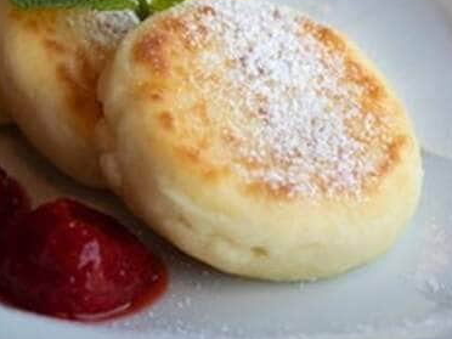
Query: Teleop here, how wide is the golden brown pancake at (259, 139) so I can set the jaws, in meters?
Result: 0.064 m
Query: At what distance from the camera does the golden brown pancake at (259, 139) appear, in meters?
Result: 0.466 m
